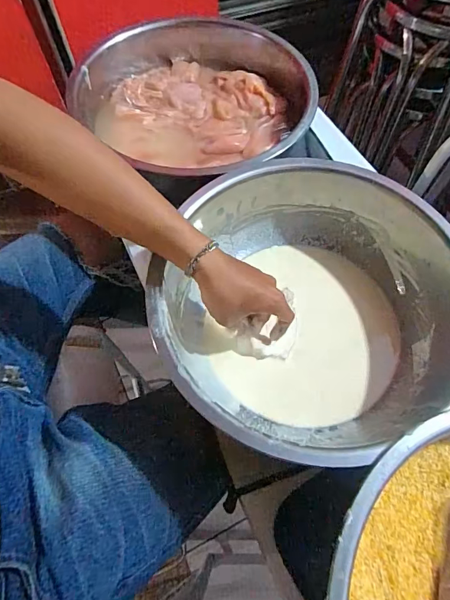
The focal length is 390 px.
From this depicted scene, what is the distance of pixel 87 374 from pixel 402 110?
843 mm

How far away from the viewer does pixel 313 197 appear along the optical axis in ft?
1.76

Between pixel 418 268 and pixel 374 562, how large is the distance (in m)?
0.34

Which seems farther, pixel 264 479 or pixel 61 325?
pixel 61 325

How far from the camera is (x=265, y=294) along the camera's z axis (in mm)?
421

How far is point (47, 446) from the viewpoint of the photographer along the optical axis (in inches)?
16.29

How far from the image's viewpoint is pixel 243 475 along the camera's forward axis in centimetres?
44.4

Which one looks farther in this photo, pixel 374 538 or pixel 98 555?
pixel 98 555

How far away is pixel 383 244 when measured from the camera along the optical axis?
526 mm

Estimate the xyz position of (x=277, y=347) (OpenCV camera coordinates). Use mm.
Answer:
(69, 61, 501)

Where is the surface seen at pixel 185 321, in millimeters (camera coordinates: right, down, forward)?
(-49, 27, 504)

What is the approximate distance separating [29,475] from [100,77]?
2.064 feet

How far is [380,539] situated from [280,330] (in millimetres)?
237

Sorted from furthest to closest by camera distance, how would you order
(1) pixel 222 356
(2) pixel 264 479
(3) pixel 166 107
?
(3) pixel 166 107, (1) pixel 222 356, (2) pixel 264 479

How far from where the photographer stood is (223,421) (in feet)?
1.15

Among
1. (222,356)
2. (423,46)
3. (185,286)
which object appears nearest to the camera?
(185,286)

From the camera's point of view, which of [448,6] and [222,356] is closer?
[222,356]

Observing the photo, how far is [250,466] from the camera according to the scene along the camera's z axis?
44.7cm

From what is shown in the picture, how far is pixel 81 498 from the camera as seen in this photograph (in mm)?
392

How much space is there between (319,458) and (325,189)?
35.5 centimetres

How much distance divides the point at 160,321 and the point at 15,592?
252mm

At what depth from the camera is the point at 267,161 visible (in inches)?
19.47

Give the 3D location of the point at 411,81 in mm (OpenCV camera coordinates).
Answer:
(392, -460, 777)
